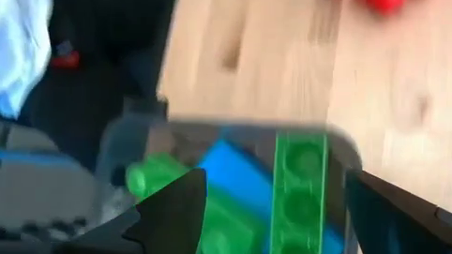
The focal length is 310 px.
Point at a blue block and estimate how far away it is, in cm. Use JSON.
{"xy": [232, 174], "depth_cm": 24.3}
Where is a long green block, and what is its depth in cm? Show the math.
Location: (298, 210)
Opposite edges: (272, 212), (325, 214)
Size in pixels = sqrt((325 - 272)^2 + (214 - 212)^2) = 53 px
Actual size ≈ 3.3 cm
Distance from the camera = focal length * actual size / size in pixels = 310 * 3.3 / 53 = 19.3 cm
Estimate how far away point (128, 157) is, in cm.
26.7
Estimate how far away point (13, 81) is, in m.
0.661
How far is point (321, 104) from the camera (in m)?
0.267
